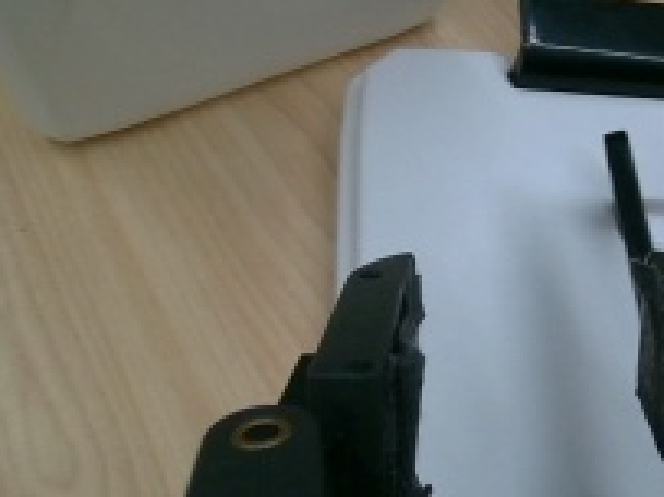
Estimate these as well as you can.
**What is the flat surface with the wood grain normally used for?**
Putting things on

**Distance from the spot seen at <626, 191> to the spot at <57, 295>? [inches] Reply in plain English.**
Around 6.7 inches.

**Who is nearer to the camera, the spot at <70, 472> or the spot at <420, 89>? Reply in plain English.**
I'd say the spot at <70, 472>.

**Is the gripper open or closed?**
The gripper is open, with a wide gap between its fingers.

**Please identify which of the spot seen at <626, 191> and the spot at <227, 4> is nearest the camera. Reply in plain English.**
the spot seen at <626, 191>

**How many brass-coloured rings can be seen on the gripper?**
One

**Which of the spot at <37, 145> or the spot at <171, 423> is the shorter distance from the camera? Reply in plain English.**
The nearer one is the spot at <171, 423>.

